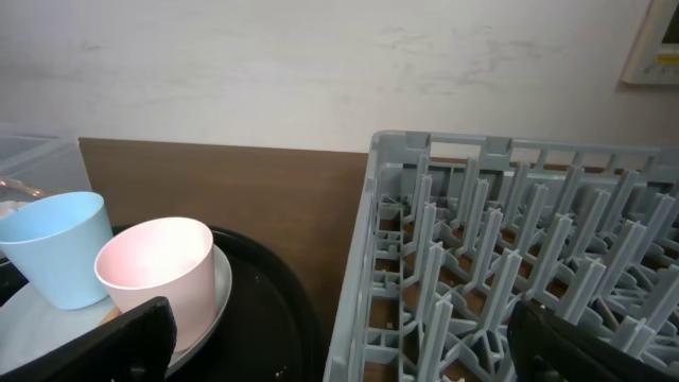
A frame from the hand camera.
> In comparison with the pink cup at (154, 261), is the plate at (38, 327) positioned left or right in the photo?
left
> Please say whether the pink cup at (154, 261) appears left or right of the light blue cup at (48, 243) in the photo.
right
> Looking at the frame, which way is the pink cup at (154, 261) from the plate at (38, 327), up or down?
up
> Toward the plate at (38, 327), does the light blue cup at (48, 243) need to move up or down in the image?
down
